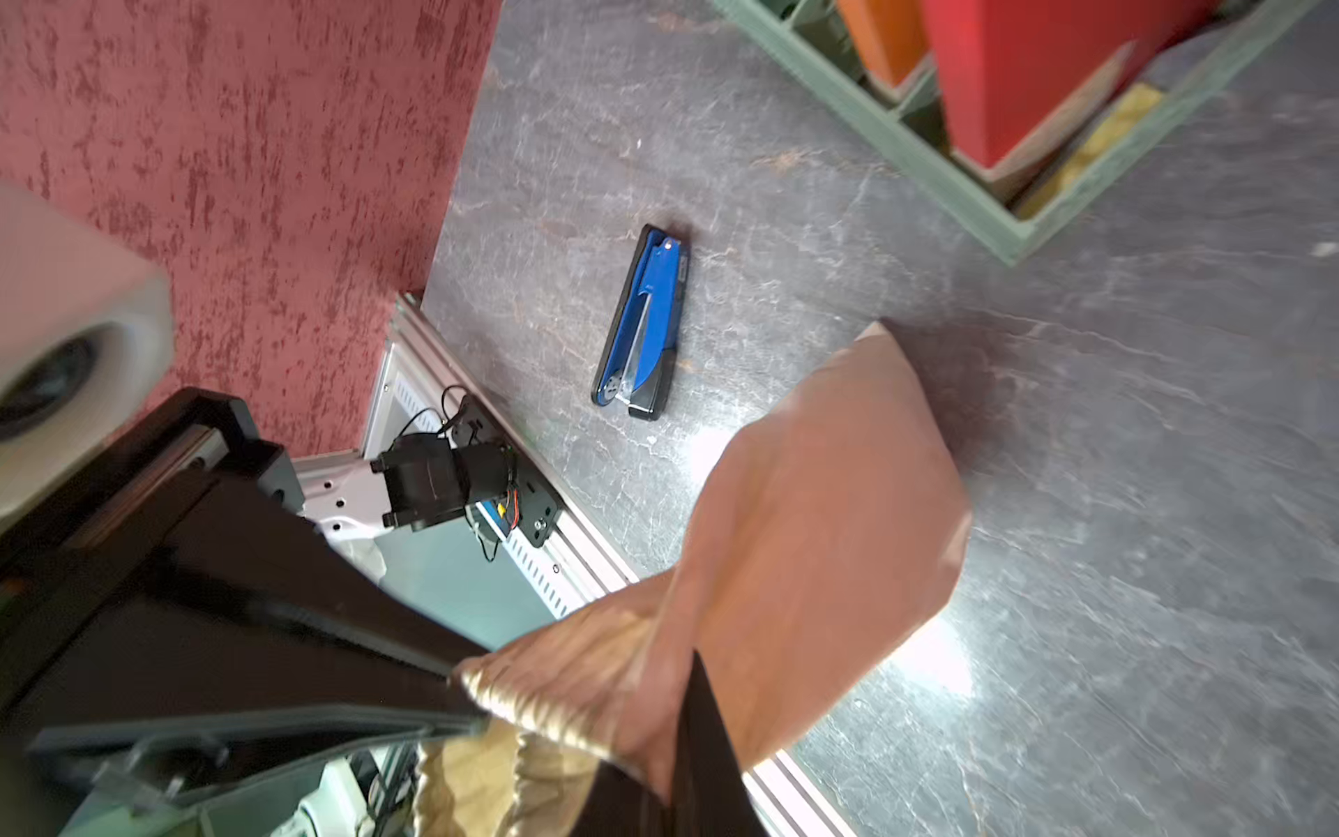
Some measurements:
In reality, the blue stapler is 2 inches wide.
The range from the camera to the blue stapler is 16 inches.
